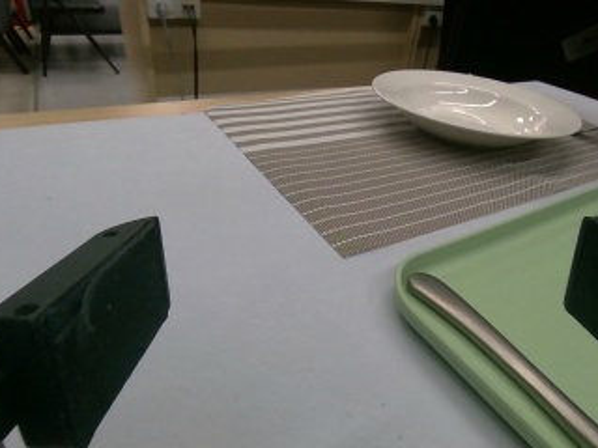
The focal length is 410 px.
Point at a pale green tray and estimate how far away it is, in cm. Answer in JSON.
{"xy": [505, 266], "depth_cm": 24.2}
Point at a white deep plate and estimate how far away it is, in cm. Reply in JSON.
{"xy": [475, 111], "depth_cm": 47.3}
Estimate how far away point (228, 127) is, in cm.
38.4
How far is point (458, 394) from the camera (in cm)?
16.8
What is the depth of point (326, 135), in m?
0.393
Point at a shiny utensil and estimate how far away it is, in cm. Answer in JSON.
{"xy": [428, 288], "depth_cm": 20.8}
